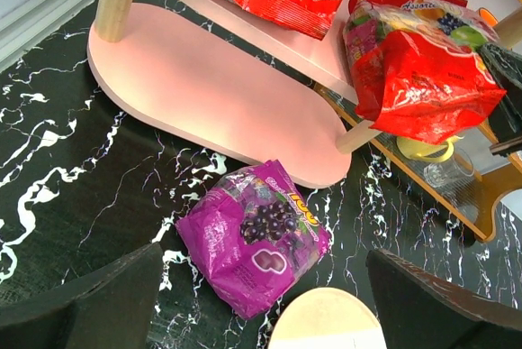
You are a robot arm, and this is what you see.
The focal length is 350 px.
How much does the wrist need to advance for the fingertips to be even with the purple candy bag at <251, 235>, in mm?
145 mm
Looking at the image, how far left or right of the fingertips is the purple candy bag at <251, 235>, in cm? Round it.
Left: 2 cm
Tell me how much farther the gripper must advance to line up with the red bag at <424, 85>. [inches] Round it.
7 in
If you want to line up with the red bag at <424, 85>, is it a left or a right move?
Right
